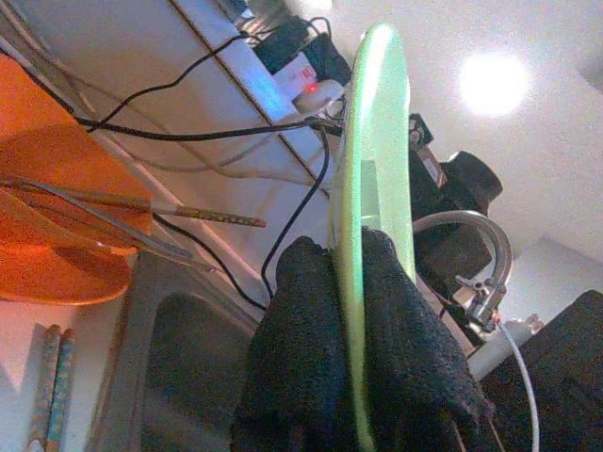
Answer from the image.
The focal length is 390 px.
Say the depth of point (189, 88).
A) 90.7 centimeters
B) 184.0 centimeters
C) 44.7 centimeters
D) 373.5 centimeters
C)
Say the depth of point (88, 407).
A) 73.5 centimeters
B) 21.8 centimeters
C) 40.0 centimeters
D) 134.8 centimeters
B)
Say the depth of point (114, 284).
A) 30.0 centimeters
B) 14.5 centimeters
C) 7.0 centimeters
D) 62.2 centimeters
A)
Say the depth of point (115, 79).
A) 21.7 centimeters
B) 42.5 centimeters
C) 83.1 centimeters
B)
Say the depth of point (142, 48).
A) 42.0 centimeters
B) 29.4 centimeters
A)
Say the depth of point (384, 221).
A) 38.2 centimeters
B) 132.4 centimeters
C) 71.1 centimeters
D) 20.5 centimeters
D)
